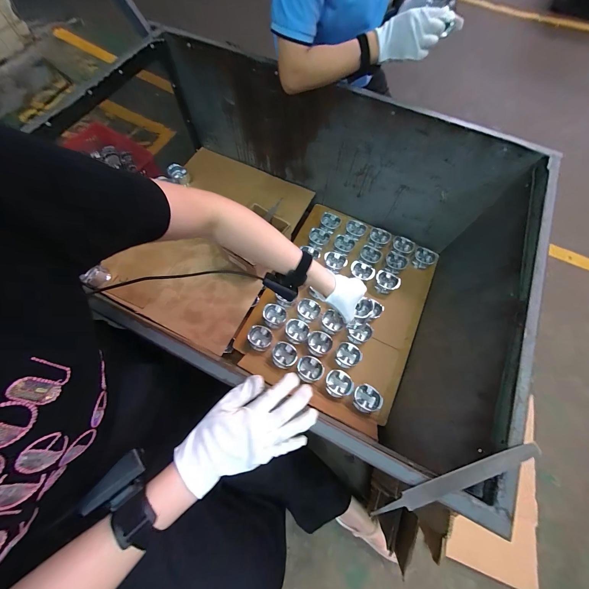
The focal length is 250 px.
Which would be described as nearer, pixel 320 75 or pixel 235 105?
pixel 320 75

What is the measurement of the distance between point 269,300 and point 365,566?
3.021 feet

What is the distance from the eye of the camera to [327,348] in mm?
774

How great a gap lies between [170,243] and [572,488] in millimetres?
1705

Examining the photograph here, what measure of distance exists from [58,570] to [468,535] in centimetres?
115.7

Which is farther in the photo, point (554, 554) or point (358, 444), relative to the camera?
point (554, 554)

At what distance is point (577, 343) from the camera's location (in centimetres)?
111.5

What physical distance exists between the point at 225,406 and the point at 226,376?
44 mm

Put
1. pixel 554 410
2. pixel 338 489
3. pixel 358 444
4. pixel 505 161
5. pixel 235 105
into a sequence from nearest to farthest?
pixel 358 444
pixel 505 161
pixel 338 489
pixel 235 105
pixel 554 410

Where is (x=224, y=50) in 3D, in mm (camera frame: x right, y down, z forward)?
(-192, -667, 678)

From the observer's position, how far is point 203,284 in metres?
0.802

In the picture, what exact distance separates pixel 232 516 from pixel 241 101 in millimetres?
1102

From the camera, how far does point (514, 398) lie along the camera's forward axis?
1.198 ft

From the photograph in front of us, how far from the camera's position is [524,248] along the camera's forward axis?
0.480m

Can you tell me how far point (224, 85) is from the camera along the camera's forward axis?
76.3cm

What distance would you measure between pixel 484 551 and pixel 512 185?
1.146 meters

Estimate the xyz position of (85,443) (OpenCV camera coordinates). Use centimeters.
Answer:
(-21.4, 15.2, 25.3)

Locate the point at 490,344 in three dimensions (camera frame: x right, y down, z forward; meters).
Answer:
(0.372, 0.095, 0.469)

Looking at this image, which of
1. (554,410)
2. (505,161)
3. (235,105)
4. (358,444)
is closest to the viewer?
(358,444)

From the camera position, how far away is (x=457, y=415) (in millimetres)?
458

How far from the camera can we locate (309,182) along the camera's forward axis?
0.955m

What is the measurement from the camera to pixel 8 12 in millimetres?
1431
